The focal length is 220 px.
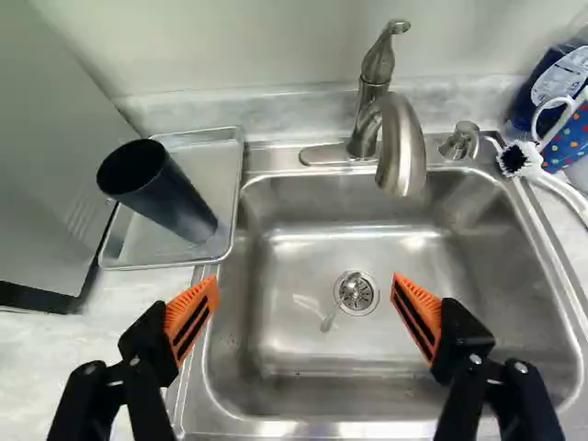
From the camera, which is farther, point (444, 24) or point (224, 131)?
point (224, 131)

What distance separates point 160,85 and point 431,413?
73.4 centimetres

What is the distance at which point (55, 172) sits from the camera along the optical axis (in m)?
0.313

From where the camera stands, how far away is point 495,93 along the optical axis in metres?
0.431

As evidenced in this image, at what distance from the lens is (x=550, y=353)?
0.315m

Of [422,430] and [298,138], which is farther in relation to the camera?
[298,138]

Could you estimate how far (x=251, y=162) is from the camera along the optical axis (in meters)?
0.484

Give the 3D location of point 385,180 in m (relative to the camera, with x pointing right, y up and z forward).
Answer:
(0.085, 0.050, 0.225)

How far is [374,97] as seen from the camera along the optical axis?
34.0 cm

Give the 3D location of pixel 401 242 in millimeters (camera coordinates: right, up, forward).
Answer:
(275, -35, 606)

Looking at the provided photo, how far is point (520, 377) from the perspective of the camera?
0.093 meters

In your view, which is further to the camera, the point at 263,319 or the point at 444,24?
the point at 263,319

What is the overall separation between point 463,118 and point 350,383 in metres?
0.607

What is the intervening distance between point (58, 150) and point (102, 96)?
0.473ft

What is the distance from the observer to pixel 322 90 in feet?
1.436

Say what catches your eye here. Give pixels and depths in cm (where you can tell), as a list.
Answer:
- dark cup [173,204]: 29.3 cm
- shallow metal tray [129,251]: 40.0 cm
- brush [522,162]: 39.4 cm
- faucet [401,147]: 21.6 cm
- blue dotted cup [568,138]

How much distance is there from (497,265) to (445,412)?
1.617 feet

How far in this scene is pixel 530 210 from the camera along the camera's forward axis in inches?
15.35
